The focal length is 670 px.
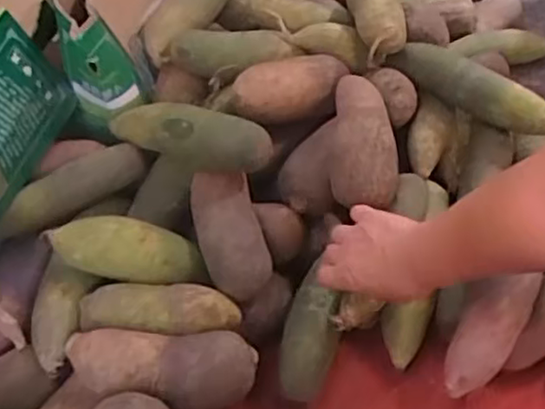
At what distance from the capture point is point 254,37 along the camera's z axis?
806mm

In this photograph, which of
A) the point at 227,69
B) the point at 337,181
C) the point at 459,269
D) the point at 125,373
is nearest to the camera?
the point at 459,269

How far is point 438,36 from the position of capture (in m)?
0.864

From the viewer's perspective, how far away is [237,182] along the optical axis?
2.254ft

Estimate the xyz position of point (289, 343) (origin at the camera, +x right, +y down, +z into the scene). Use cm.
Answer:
(1.8, 13.9, 68.1)

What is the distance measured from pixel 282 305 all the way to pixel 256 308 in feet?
0.097

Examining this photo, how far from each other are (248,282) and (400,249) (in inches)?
7.51

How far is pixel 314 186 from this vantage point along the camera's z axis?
2.281 ft

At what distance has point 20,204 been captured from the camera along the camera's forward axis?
2.289 ft

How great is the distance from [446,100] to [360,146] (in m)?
0.172

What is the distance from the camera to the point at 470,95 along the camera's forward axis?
2.386 ft

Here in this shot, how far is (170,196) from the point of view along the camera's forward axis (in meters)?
0.754

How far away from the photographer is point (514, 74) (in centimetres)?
105.4

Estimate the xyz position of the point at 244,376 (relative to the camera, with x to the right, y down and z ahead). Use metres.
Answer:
(-0.024, 0.152, 0.607)

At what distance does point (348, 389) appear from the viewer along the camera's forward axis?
0.691 metres

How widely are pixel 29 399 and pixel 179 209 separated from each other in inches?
8.88

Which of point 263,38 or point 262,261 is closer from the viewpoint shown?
point 262,261

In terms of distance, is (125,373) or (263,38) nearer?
(125,373)

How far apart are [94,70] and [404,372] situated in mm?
458

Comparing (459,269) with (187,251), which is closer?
(459,269)

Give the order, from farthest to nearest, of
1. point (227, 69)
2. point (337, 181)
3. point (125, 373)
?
point (227, 69) → point (337, 181) → point (125, 373)

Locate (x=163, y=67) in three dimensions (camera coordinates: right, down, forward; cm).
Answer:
(-12.9, -16.3, 79.1)

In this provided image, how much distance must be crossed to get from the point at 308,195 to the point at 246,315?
13.9 centimetres
